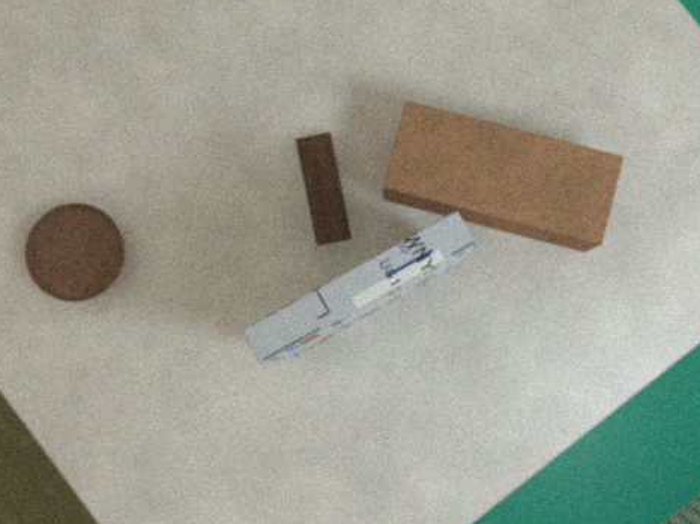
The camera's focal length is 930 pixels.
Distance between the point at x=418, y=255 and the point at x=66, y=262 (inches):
13.4
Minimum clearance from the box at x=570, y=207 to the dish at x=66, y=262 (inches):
8.4
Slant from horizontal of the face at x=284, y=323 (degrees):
0
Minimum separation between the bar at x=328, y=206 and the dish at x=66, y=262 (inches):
6.0
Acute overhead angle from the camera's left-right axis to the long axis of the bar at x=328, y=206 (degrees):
79
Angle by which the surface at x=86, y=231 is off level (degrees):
0
